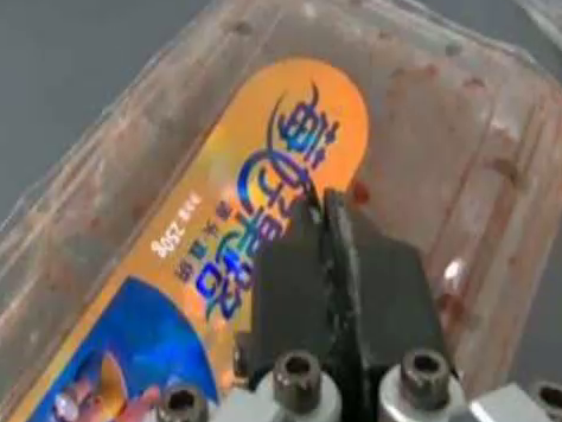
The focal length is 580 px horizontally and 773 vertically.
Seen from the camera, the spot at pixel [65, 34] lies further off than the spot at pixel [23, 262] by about 0.051 meters.
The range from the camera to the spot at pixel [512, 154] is 0.181 meters.
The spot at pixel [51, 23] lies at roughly 0.228 meters from the camera.
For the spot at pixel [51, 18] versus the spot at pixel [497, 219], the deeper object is the spot at pixel [51, 18].
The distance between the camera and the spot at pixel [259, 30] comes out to 0.217 meters.
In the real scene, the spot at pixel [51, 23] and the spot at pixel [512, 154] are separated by 0.175 meters, point to point.
